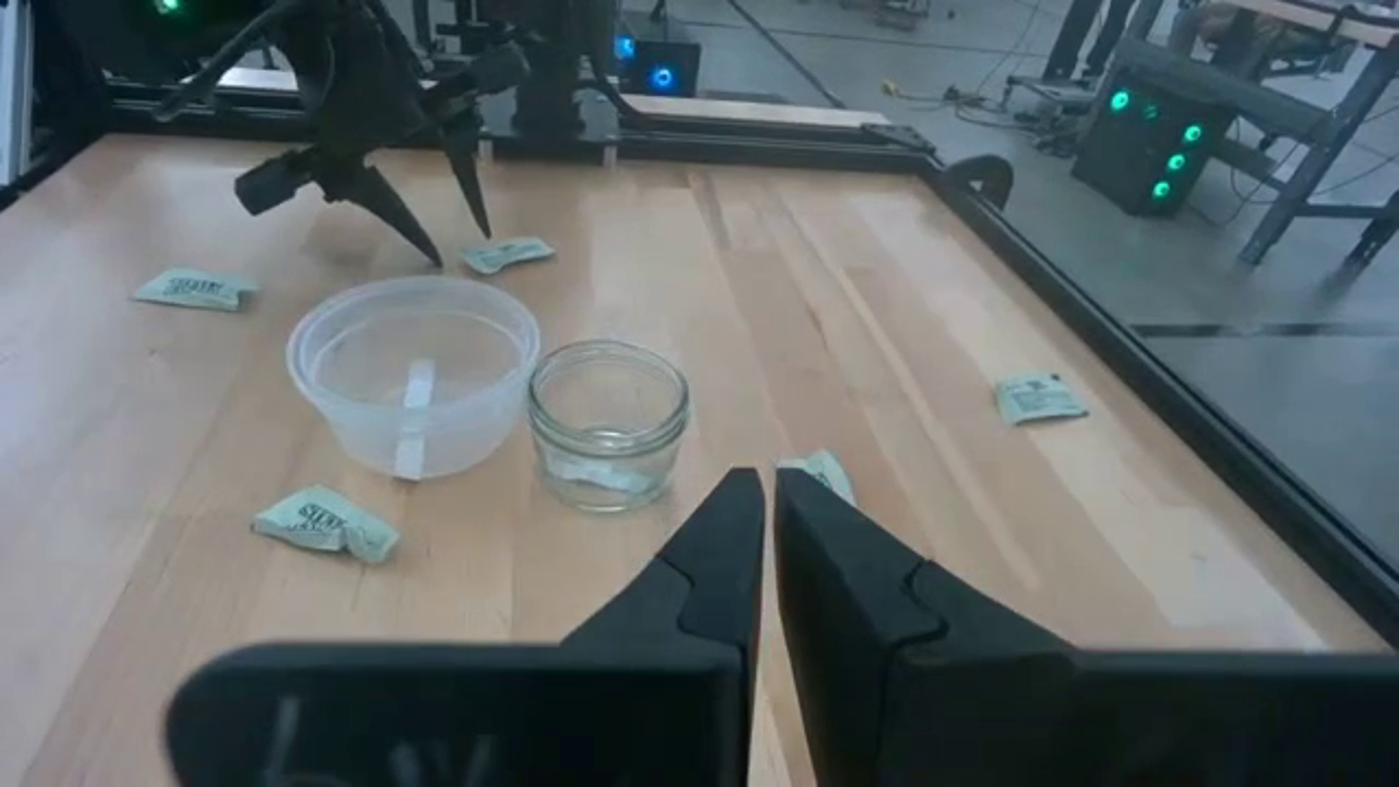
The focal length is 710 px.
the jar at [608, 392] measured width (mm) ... 64
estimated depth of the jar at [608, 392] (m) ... 0.339
